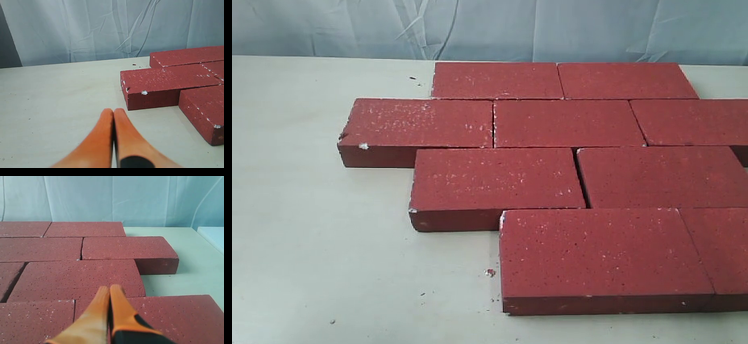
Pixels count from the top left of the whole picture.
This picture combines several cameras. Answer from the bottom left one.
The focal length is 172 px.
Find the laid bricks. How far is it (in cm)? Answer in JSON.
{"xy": [83, 278], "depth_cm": 33.8}
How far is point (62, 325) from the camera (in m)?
0.25
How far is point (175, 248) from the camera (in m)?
0.55
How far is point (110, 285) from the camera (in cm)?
32.3
